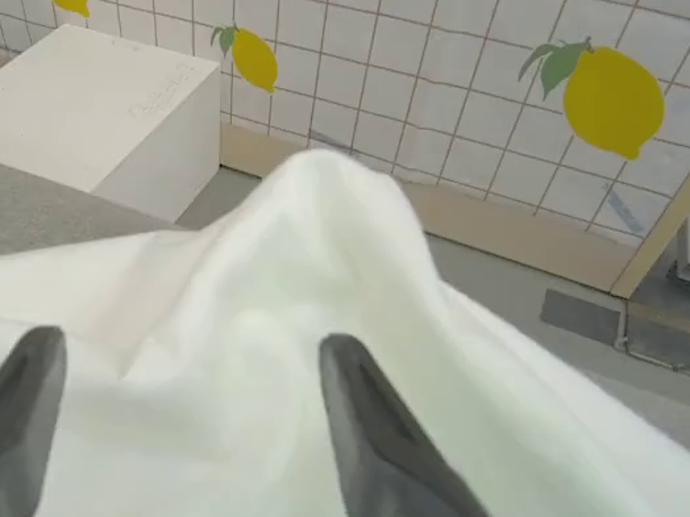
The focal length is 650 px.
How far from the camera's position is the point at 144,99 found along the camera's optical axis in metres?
0.670

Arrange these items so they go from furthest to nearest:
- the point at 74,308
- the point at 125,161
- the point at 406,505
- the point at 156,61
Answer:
the point at 156,61, the point at 125,161, the point at 74,308, the point at 406,505

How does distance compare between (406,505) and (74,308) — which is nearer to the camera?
(406,505)

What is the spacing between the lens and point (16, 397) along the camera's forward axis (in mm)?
81

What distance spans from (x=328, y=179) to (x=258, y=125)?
650 millimetres

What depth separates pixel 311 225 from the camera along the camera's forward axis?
0.501 feet

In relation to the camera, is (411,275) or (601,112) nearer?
(411,275)

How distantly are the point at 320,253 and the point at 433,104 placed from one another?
56.7 centimetres

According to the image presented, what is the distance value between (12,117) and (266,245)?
59.2cm

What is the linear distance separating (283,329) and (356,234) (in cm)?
2.7

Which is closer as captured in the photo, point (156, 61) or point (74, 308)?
point (74, 308)

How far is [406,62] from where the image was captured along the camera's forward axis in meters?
0.672

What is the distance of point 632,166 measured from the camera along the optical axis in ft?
2.205

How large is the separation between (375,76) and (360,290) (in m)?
0.573

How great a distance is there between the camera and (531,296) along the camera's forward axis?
0.763 metres

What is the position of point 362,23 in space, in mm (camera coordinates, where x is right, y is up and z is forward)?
(14, 226, 660)

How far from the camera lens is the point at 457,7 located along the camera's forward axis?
0.625 metres

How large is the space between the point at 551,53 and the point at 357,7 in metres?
0.174

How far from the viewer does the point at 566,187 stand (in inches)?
27.84

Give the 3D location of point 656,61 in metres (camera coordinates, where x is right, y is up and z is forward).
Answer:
(0.242, 0.158, 0.606)

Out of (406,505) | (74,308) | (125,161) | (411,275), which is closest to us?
(406,505)

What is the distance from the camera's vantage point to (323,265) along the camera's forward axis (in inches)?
6.06

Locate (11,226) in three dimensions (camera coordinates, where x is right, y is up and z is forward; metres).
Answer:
(-0.119, 0.012, 0.216)
